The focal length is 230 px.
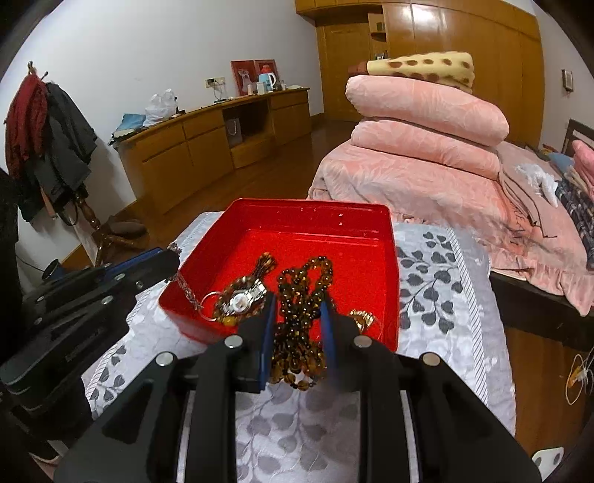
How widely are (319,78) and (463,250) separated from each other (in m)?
3.976

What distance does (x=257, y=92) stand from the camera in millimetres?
1875

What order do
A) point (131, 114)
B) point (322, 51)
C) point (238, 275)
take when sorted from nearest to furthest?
point (238, 275), point (131, 114), point (322, 51)

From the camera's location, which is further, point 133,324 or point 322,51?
point 322,51

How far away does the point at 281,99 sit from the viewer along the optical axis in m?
2.026

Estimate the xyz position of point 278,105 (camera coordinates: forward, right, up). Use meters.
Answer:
(2.017, -0.203, 1.407)

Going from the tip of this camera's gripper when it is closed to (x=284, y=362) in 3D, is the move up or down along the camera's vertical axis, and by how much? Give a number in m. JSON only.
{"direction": "down", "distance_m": 0.022}

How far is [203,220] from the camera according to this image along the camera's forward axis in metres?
0.452

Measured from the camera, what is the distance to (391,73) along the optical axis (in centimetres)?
63.1

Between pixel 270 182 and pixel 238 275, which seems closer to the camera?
pixel 238 275

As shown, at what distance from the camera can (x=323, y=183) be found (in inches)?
30.76

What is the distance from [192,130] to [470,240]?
1705 mm

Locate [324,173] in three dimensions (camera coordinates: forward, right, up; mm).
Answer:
(766, 91, 243)

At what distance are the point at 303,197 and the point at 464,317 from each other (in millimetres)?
1324

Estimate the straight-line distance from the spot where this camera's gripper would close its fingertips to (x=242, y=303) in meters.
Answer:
0.160

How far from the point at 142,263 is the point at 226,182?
1762 millimetres

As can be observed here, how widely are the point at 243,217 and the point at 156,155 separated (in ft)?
4.258

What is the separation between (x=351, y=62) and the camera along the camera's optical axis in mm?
2683

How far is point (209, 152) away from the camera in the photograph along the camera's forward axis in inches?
61.88

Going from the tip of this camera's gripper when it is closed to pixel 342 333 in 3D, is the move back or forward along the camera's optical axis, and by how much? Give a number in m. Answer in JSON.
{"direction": "back", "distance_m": 0.048}

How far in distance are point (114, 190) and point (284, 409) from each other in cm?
196.5

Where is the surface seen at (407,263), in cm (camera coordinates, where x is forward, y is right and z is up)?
(30.9, 16.2, -2.9)

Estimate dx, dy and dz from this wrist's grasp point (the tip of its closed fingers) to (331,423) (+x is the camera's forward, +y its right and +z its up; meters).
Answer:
(0.036, 0.030, -0.134)

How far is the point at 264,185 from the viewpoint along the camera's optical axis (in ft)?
5.392

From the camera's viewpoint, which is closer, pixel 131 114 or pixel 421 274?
pixel 421 274

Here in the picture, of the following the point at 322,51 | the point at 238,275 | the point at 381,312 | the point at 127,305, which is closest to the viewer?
the point at 127,305

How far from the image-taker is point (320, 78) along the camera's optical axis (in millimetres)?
3148
